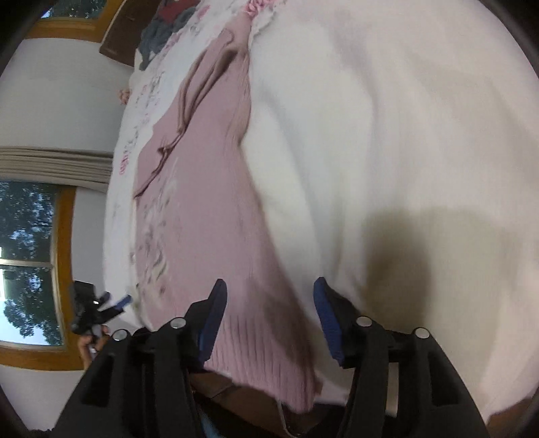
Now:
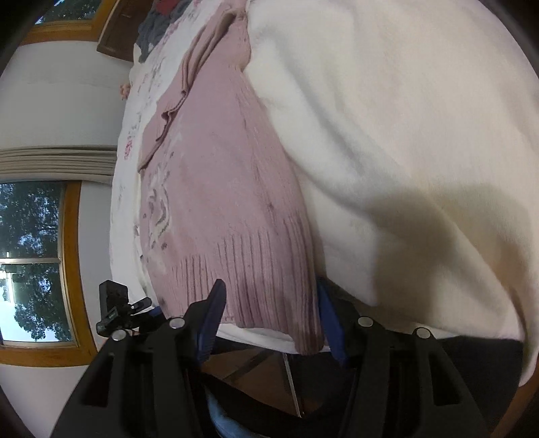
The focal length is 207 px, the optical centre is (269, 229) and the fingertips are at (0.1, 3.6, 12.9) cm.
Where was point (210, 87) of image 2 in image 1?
[205, 145]
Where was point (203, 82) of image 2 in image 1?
[199, 131]
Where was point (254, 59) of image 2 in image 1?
[251, 131]
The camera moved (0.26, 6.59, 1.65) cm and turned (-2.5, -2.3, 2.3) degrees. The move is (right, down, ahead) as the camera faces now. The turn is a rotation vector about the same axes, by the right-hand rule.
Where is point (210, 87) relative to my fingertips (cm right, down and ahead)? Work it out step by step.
Same point in image 1: (205, 145)
Lens distortion: too large to triangulate
Depth by eye ≈ 19.5 cm
Right of the camera ≈ -7.0 cm
Down from the camera ≈ -16.8 cm
From the fingertips = (right, down, depth) - fingertips = (-7.0, -16.8, 19.5) - (0.1, 3.6, 12.9) = (-7.1, -20.4, 6.6) cm
Between the fingers? no
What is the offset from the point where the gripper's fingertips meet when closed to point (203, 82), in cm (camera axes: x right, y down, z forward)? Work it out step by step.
Same point in image 1: (199, 131)
Lens distortion: too large to triangulate
Depth by eye ≈ 21.5 cm
Right of the camera ≈ -8.8 cm
Down from the camera ≈ -19.7 cm
From the fingertips = (right, down, depth) - fingertips = (-8.8, -19.7, 21.5) - (0.1, 3.6, 12.9) = (-8.9, -23.3, 8.6) cm
Between the fingers? no
